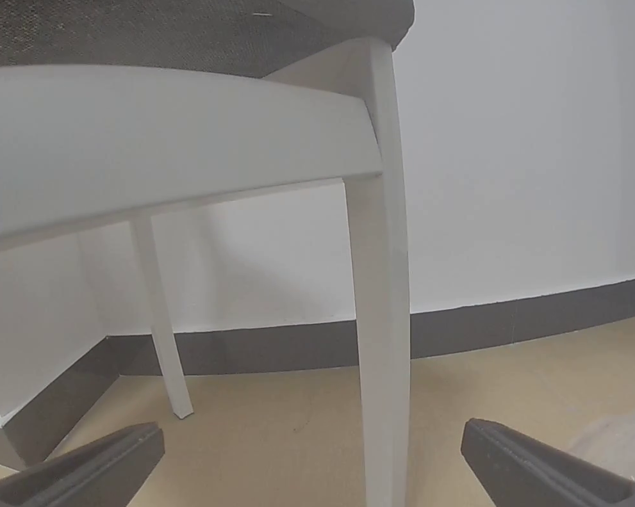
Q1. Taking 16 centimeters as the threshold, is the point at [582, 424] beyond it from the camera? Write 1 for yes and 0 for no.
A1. 1

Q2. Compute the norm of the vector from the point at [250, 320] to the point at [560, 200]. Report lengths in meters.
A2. 0.590 meters

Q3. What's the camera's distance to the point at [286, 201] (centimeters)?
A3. 51.3 centimeters

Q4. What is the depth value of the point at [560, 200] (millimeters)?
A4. 507 millimeters

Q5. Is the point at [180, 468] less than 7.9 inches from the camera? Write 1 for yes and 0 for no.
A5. 0

